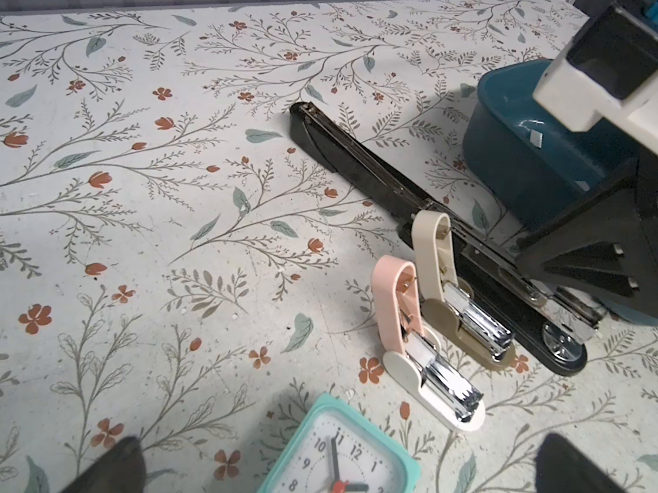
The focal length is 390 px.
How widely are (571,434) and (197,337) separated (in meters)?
0.238

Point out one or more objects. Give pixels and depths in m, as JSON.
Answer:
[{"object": "pink stapler", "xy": [398, 306], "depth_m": 0.212}, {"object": "beige stapler", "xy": [437, 256], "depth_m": 0.253}, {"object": "mint alarm clock", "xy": [336, 488], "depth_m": 0.189}]

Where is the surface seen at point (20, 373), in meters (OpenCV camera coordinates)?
(-0.164, 0.063, 0.217)

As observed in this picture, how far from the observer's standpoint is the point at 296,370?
0.242 m

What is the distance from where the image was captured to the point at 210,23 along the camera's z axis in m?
0.443

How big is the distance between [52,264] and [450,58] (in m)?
0.467

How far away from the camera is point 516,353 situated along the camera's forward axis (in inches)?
10.74

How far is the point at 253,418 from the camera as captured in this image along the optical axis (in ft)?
0.731

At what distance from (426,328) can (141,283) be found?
0.622ft

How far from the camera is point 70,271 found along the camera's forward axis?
0.831ft

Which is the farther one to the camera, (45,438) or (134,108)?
(134,108)

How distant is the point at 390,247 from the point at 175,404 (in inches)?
6.92

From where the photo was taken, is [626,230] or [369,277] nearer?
[626,230]

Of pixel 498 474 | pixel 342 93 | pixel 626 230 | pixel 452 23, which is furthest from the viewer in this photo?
pixel 452 23

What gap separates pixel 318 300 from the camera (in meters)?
0.271

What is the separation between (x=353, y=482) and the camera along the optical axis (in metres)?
0.192

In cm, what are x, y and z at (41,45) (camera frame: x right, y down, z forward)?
(-27.0, -17.7, 37.2)

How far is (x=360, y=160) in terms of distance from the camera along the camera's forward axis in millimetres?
317
